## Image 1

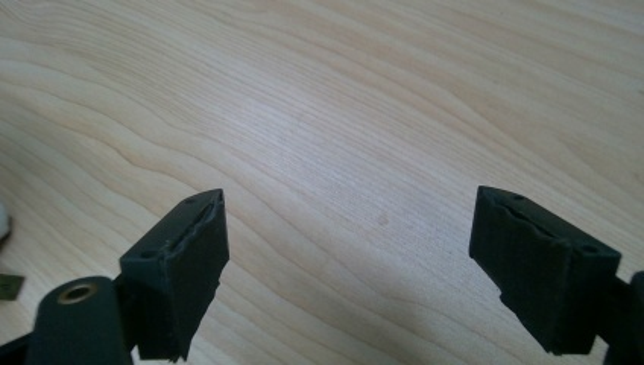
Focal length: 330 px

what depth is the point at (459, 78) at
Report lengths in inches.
about 7.3 inches
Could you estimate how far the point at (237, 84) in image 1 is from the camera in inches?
about 7.3 inches
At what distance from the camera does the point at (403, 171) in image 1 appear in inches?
about 6.3 inches
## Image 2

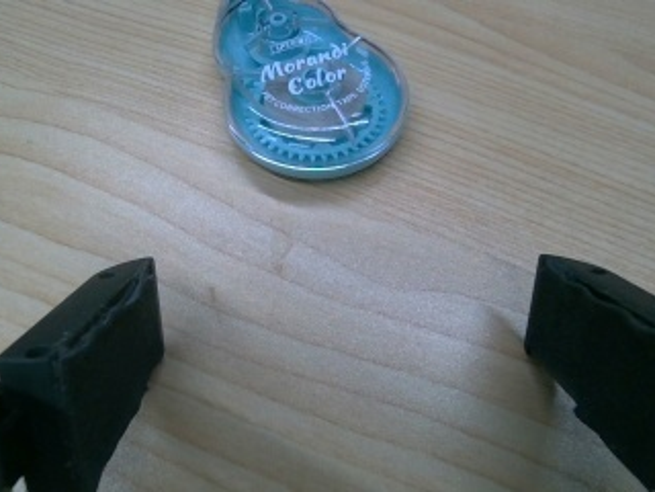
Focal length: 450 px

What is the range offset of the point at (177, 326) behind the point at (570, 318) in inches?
about 0.9 inches
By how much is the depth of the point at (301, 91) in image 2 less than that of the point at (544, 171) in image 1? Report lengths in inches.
1.4 inches
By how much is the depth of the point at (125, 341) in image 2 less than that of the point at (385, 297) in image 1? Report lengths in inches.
2.5 inches
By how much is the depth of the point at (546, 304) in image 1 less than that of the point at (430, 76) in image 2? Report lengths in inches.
3.0 inches
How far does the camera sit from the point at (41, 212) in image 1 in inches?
about 6.0 inches
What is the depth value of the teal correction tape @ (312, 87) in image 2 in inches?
about 4.8 inches
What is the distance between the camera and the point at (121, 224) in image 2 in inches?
about 4.5 inches
